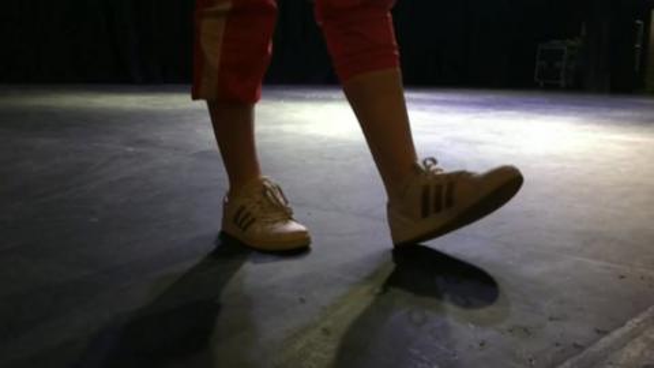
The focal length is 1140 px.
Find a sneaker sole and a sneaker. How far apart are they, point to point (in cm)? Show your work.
Sneaker sole: pixel (472, 211), depth ~ 218.6 cm
Sneaker: pixel (447, 201), depth ~ 220.4 cm
Gap across the image ~ 5.0 cm
Depth gap = 220.4 - 218.6 = 1.8 cm
Distance = sqrt(gap across the image**2 + depth gap**2) = sqrt(5.0**2 + 1.8**2) = 5.3 cm
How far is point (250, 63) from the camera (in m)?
2.414
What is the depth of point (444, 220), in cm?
220.3
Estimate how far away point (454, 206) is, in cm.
219.5
